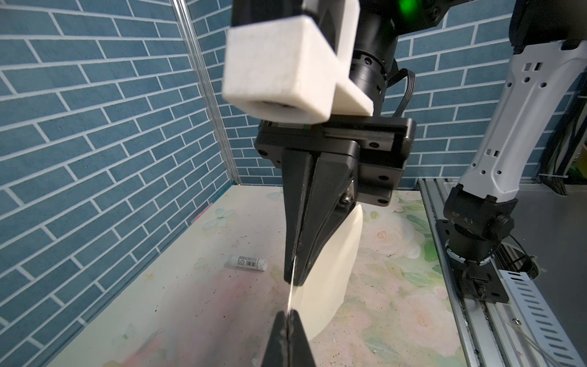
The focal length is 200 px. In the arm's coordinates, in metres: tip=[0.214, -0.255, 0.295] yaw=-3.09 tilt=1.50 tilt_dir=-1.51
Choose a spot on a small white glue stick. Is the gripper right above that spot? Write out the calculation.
Small white glue stick: pixel (245, 262)
Going straight down, the gripper lands: below the image
Gap right in the image ≈ -0.139 m
Gap up in the image ≈ 0.304 m
Image right, in the arm's axes = (cos(yaw), sin(yaw)) = (cos(-3.09), sin(-3.09)) = (-0.999, -0.052)
Image up, in the arm's axes = (-sin(yaw), cos(yaw)) = (0.052, -0.999)
Move = gap right × image right + gap up × image up = -0.139 × (-0.999, -0.052) + 0.304 × (0.052, -0.999) = (0.155, -0.296) m
Target = tip + move = (0.214, -0.255) + (0.155, -0.296) = (0.369, -0.551) m
Distance to move = √(0.155² + (-0.296)²) = 0.334 m
Lined up (within 0.02 m)? 0.334 ≥ 0.02, so no
